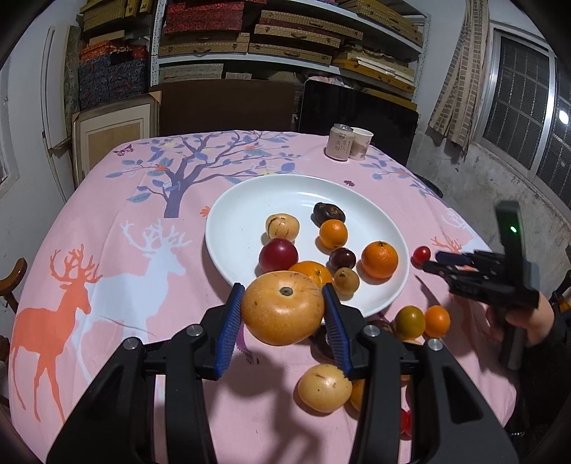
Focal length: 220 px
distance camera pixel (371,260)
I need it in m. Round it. The depth is 0.23 m.
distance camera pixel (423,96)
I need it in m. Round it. The depth is 1.27 m.
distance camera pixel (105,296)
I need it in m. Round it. The depth is 0.17 m.
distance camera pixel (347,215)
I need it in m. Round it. The depth is 0.34 m.
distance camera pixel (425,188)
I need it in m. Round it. The depth is 0.50 m.
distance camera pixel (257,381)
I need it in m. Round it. The depth is 0.15 m.
